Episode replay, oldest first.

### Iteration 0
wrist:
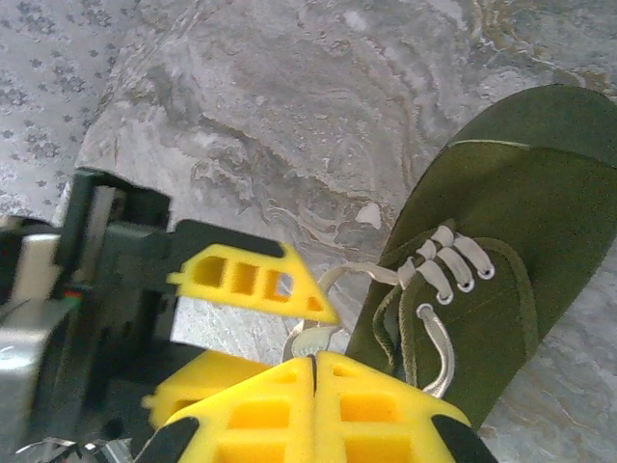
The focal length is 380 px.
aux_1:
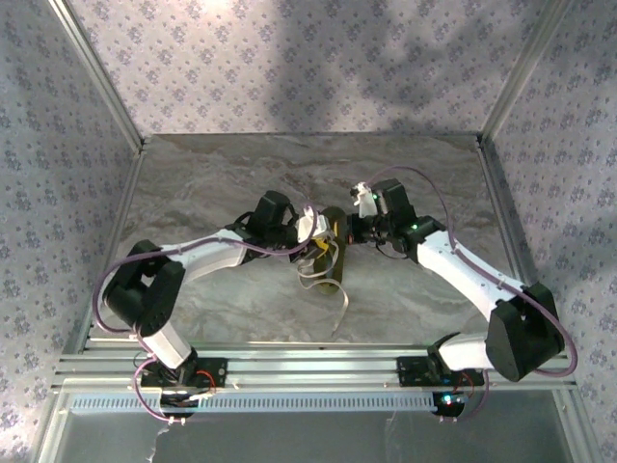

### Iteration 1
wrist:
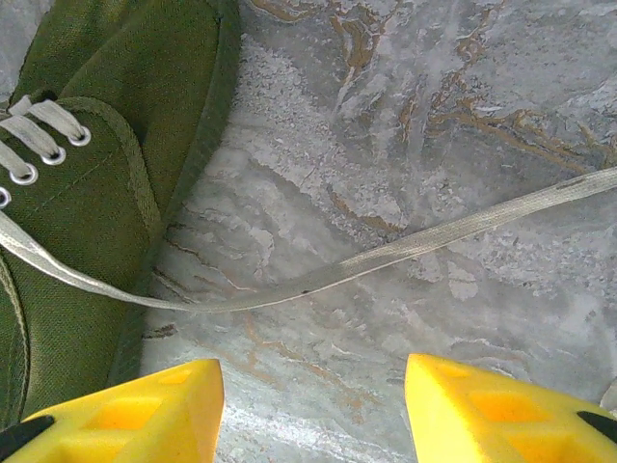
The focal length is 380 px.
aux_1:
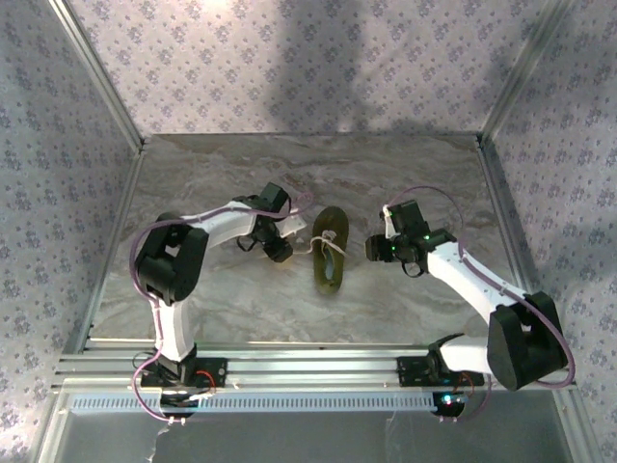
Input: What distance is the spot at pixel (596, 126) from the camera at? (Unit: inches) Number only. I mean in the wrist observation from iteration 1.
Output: 6.0
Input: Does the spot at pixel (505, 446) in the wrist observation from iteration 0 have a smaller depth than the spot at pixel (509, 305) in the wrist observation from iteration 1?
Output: No.
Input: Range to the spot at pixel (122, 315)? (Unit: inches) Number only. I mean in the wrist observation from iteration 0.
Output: 5.1
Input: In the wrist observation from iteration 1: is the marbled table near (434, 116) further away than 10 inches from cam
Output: No.
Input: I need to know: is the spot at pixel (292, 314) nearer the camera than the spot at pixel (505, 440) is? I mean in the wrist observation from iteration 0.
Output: Yes.
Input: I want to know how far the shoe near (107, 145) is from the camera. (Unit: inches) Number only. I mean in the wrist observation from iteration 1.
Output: 5.8
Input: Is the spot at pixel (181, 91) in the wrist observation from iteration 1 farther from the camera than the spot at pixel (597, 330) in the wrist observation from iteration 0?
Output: No.
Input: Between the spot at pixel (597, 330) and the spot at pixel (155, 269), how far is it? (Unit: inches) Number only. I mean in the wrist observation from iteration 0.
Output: 8.4
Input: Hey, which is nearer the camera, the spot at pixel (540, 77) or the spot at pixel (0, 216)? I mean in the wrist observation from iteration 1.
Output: spot at pixel (0, 216)
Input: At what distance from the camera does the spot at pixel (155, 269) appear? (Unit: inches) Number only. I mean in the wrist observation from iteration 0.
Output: 4.8
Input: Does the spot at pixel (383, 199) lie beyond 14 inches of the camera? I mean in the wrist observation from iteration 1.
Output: No.
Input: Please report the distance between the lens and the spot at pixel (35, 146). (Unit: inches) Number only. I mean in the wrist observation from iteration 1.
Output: 5.4
